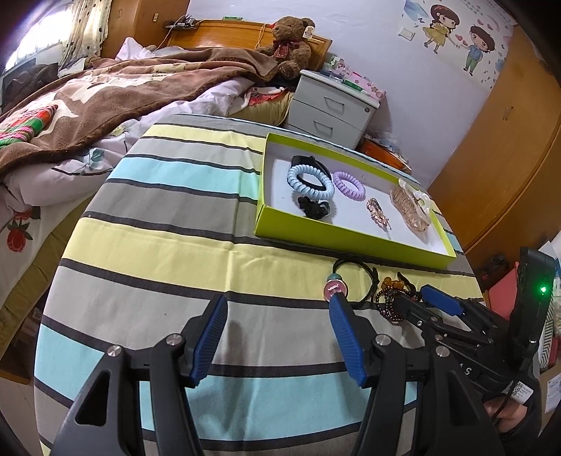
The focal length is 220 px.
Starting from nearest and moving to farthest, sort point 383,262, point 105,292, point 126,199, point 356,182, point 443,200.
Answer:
1. point 105,292
2. point 126,199
3. point 383,262
4. point 356,182
5. point 443,200

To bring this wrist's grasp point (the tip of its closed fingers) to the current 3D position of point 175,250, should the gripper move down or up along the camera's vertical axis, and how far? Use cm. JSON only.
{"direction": "up", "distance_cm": 2.7}

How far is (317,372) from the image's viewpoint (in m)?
0.129

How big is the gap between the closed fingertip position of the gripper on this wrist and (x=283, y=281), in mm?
38

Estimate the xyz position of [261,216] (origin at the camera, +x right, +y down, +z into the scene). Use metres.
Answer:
(-0.013, -0.020, 0.170)

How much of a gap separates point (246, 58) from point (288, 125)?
43.1 centimetres

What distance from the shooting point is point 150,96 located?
1.405 ft

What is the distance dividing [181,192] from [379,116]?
4.707 ft

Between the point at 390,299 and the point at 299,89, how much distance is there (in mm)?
1030

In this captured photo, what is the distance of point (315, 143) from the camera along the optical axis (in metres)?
0.353

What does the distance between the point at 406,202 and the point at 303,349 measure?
0.263 metres

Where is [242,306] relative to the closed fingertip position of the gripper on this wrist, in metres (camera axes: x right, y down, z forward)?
(-0.024, 0.010, 0.015)

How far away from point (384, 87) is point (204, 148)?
1373mm

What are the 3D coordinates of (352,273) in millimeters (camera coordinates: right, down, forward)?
(72, 30, 195)

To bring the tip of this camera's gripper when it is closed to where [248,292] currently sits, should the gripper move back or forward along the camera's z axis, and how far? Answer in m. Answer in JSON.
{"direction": "forward", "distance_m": 0.022}

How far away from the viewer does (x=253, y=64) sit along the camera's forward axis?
78.9 centimetres

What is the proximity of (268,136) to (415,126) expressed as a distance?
1380 millimetres

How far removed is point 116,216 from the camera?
0.501 feet

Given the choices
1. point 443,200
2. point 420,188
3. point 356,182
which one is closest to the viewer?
point 356,182

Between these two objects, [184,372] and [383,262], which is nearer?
[184,372]

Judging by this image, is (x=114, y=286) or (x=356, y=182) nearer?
(x=114, y=286)

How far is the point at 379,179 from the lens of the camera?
0.309 m

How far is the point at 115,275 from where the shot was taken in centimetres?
12.5

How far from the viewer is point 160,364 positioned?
0.197ft

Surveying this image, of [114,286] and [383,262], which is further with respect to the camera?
[383,262]

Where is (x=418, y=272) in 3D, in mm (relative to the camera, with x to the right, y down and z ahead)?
(178, 38, 229)

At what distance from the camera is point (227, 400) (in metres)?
0.103
